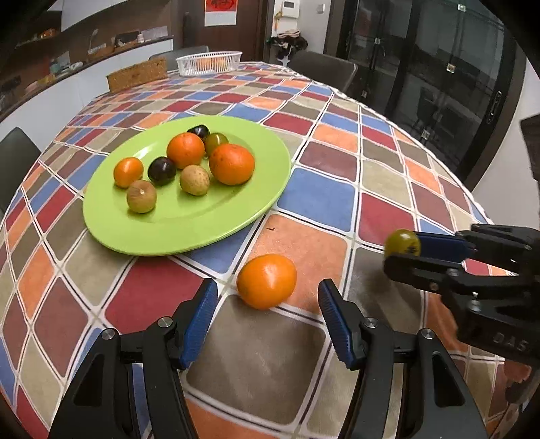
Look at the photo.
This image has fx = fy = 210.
I want to know how far the spot at x=226, y=274 is from the loose orange fruit at x=267, y=285. Measure in centimeters. A rough figure will do. -> 4
I'd like the distance from the camera to the loose orange fruit at x=267, y=285. Measure in centimeters. A rough figure will do. -> 11
Let me check the distance from the spot at x=248, y=396 to the spot at x=328, y=137. Measure in centimeters. A rough figure will do. -> 32
What's the z-distance of the spot at x=328, y=137 from the camera? Measure in centimeters. A rough figure will do. -> 29
Which has the larger distance to the camera, the spot at x=138, y=349 or the spot at x=226, y=274? -> spot at x=226, y=274
Depth to the spot at x=224, y=203, please. Measure in centimeters. A rough figure will do. -> 16
